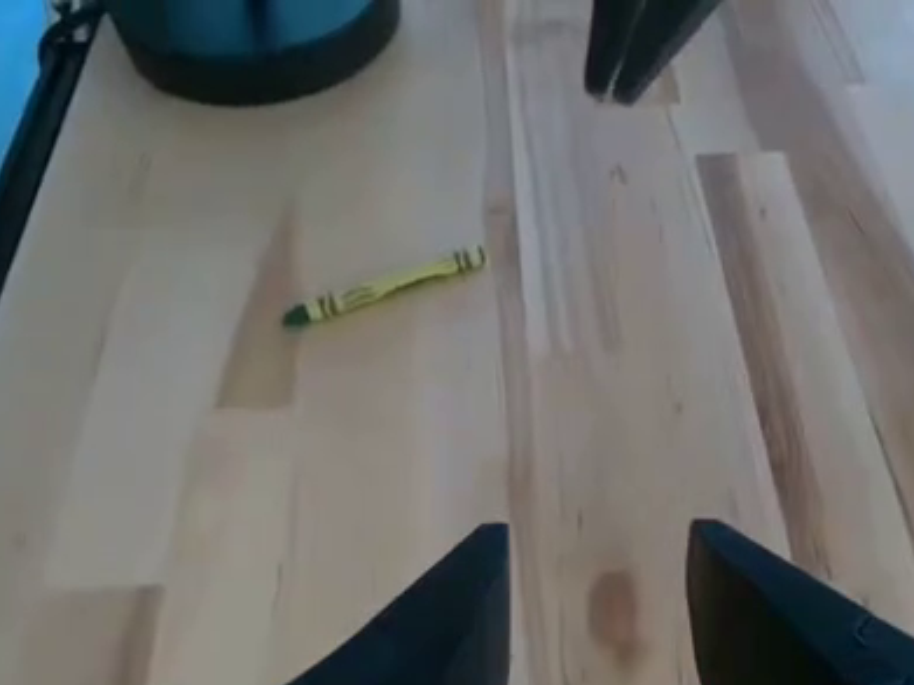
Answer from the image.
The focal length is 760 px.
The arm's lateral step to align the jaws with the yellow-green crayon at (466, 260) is four centimetres left.
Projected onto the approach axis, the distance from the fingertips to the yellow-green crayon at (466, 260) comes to twenty-four centimetres.
